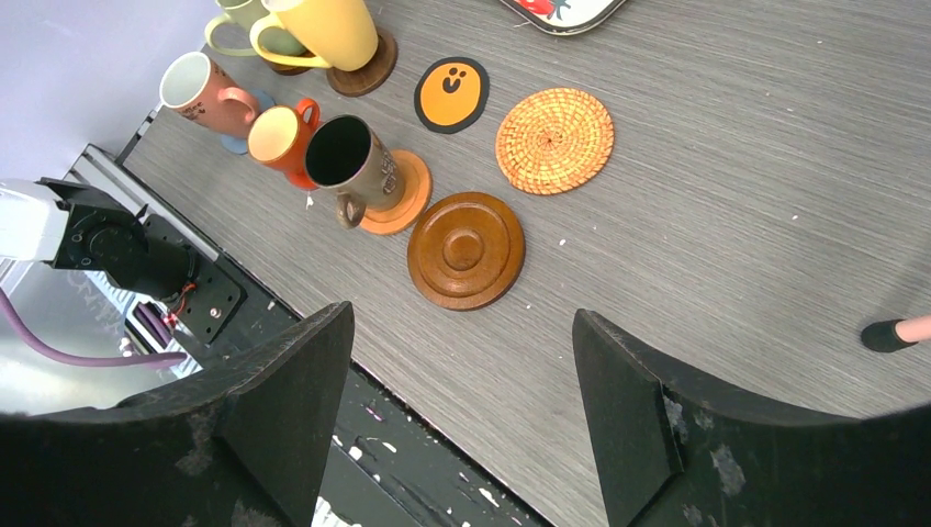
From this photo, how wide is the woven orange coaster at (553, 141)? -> 4.2 in
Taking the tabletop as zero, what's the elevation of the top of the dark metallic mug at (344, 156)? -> 3.7 in
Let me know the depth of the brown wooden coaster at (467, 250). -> 16.8 in
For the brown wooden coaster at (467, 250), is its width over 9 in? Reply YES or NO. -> NO
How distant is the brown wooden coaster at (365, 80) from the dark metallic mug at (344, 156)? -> 5.5 in
